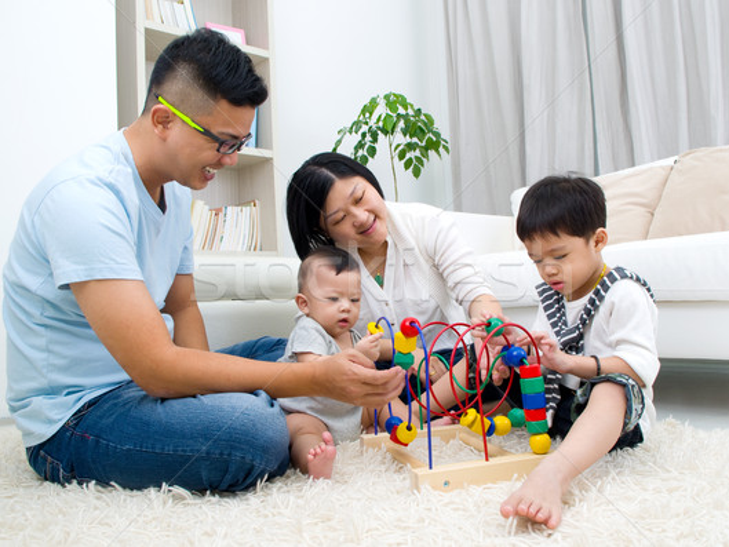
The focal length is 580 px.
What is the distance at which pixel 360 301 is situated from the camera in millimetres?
1314

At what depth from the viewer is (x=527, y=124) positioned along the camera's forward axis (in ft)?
8.94

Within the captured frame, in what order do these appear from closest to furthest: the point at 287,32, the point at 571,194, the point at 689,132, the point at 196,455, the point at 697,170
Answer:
the point at 196,455, the point at 571,194, the point at 697,170, the point at 689,132, the point at 287,32

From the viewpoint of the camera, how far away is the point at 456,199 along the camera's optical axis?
309 cm

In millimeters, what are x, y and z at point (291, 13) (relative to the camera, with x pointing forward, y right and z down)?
(2896, -362, -1294)

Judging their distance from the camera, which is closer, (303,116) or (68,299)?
(68,299)

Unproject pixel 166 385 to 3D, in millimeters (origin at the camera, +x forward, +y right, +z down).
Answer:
(814, -275, 155)

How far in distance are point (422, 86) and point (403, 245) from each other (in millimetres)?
2289

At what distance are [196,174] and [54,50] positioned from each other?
1.10 meters

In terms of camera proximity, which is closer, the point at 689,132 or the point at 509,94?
the point at 689,132

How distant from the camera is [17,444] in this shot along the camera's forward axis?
48.8 inches

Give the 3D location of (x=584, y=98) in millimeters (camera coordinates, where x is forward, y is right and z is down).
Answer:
(2525, 969, -769)

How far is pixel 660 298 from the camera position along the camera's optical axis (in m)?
1.40

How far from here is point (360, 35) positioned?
3121 millimetres

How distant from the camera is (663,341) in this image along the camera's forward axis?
1.42m

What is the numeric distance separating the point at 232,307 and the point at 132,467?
0.81 metres

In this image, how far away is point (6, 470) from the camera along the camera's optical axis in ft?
3.43

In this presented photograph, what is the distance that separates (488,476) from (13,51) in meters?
1.65

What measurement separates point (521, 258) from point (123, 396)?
1.16 metres

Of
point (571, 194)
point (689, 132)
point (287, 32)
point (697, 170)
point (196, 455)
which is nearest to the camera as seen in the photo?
point (196, 455)

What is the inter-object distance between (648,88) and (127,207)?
7.18 ft

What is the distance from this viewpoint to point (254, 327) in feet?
5.49

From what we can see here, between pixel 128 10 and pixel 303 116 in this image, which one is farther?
pixel 303 116
